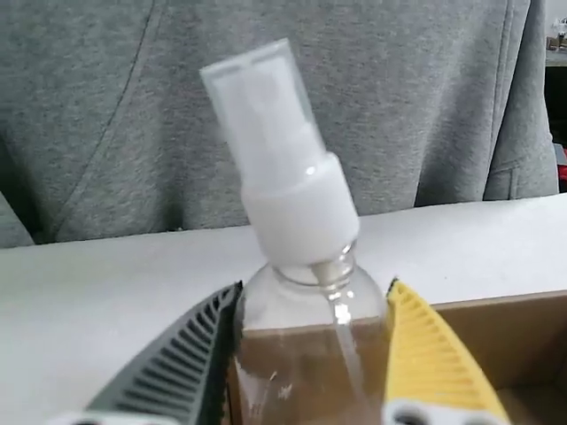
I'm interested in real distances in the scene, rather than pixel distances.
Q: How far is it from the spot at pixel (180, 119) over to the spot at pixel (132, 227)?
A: Around 103 mm.
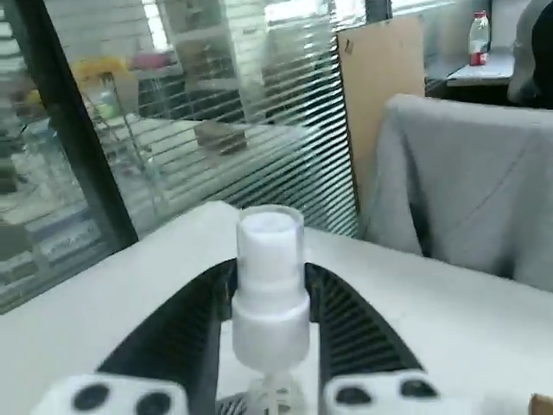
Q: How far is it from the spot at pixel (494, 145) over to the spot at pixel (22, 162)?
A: Around 628 mm.
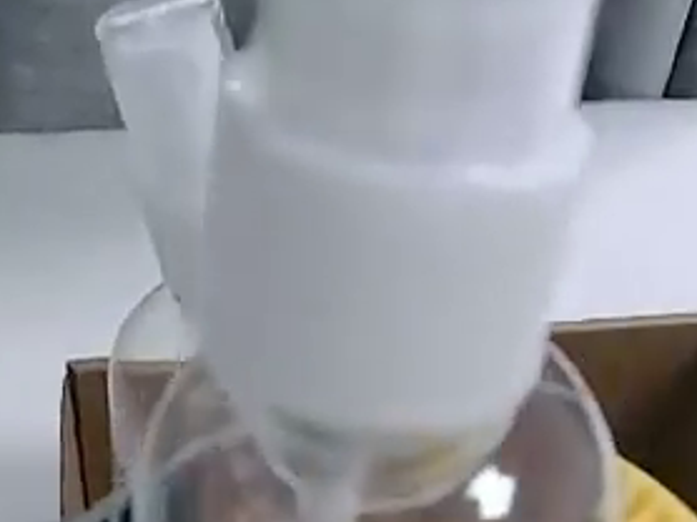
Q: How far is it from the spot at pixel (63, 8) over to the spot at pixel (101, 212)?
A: Around 77 mm.
